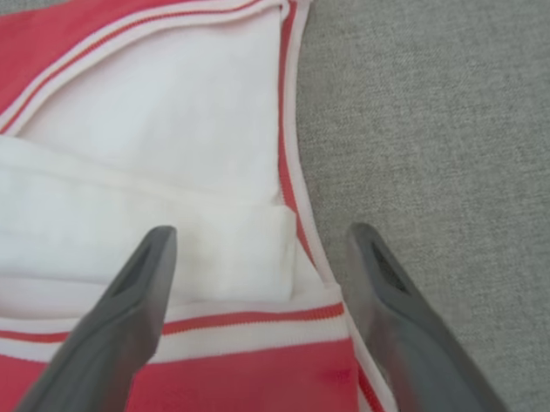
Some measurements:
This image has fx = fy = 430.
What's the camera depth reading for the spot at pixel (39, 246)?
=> That's 4.5 inches.
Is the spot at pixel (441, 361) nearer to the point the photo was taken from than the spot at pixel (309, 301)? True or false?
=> true
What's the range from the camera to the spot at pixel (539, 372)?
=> It's 4.8 inches away.
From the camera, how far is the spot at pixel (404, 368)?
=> Estimated at 3.0 inches.
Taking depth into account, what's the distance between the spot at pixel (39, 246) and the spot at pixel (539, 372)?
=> About 5.8 inches apart.
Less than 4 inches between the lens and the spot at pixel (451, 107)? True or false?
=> false
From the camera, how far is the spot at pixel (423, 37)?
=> Around 5.9 inches.
